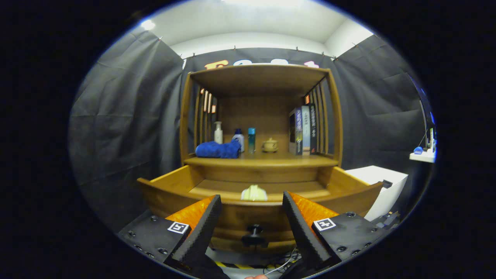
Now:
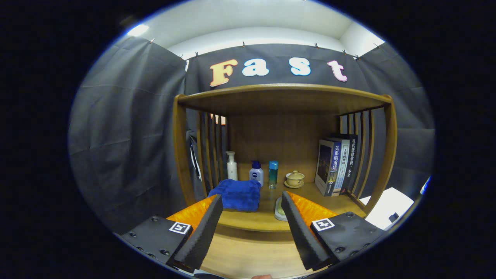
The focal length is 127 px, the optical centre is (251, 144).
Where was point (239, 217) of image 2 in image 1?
[221, 159]
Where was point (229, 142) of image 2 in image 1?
[218, 117]
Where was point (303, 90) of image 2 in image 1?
[264, 67]
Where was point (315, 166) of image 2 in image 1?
[287, 135]
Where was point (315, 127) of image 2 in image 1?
[285, 105]
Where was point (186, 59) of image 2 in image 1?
[184, 59]
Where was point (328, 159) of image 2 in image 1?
[294, 124]
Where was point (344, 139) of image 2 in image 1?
[304, 105]
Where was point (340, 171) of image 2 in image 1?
[304, 131]
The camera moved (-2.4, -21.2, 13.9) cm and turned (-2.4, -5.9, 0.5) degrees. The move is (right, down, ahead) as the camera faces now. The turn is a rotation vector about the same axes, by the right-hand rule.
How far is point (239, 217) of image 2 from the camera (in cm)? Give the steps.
Same point in image 1: (221, 159)
Lens distortion: too large to triangulate
Depth by eye: about 32.7 cm
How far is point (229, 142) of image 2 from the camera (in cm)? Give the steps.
Same point in image 1: (218, 117)
Lens distortion: too large to triangulate
Depth by eye: about 63.5 cm
